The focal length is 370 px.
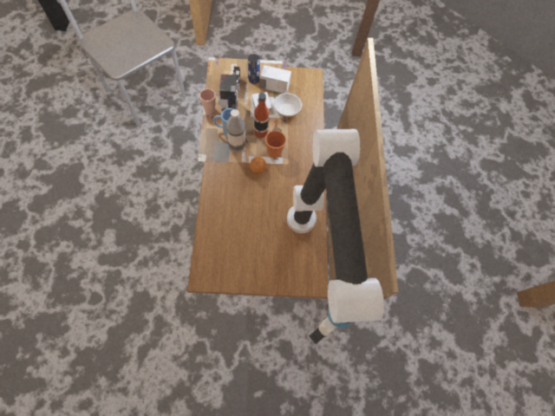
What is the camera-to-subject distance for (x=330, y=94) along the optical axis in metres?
2.755

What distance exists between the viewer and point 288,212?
1.427 metres

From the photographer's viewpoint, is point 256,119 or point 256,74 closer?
point 256,119

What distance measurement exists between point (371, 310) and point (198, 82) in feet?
7.922

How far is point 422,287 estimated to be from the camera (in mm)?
2202

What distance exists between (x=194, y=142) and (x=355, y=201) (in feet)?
6.254

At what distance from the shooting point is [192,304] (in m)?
2.078

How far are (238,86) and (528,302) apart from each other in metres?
1.985

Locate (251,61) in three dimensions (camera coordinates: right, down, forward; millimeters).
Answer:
(-109, -625, 1594)

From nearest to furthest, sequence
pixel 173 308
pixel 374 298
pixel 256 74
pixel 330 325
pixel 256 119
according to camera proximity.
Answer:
pixel 374 298 → pixel 330 325 → pixel 256 119 → pixel 256 74 → pixel 173 308

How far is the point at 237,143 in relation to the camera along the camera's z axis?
58.94 inches

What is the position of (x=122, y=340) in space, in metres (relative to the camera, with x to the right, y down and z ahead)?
(-0.822, 0.703, 1.980)

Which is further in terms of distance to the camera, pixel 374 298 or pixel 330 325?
pixel 330 325

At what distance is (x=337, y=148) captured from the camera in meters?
0.825

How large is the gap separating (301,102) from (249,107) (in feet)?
0.760

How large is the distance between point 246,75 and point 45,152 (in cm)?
153.8

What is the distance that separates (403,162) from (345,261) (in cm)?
198.4

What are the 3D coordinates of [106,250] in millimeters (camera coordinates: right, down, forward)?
(-998, 250, 2171)

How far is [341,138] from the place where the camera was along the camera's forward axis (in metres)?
0.828

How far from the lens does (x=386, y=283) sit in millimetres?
1225

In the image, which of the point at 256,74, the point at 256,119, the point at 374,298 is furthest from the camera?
the point at 256,74

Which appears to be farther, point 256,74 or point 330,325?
point 256,74

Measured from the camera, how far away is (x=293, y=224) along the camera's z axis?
1406 mm
